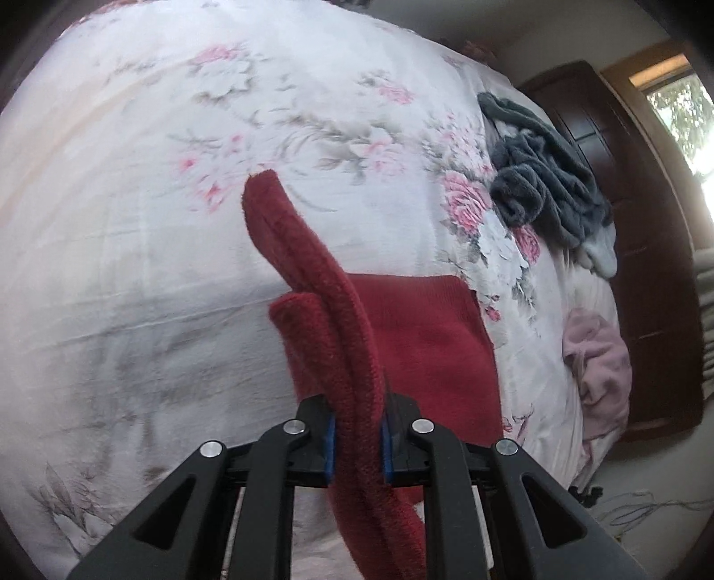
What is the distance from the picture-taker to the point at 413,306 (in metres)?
0.366

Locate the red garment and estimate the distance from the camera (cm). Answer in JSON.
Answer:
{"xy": [429, 339], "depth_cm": 36.2}

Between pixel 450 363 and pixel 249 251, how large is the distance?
11.85 inches

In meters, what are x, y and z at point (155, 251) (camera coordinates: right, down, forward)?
(-0.223, -0.057, 0.242)

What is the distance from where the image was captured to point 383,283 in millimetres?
357

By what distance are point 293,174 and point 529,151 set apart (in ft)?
2.005

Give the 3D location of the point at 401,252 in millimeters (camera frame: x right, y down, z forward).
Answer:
(65, -73, 387)

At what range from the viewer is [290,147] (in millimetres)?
351

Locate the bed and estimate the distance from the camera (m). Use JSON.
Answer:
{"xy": [134, 223], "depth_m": 0.232}

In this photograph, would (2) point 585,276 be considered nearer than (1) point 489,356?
No

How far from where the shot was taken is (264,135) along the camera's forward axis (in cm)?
33.7

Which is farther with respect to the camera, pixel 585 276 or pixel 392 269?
pixel 585 276

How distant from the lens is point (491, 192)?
0.517 m

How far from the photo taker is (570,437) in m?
0.518

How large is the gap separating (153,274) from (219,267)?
7.9cm

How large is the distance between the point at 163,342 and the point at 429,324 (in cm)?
32.8

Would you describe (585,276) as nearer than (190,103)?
No

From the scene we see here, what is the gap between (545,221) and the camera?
0.562 meters

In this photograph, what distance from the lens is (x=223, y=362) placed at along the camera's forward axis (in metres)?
0.249
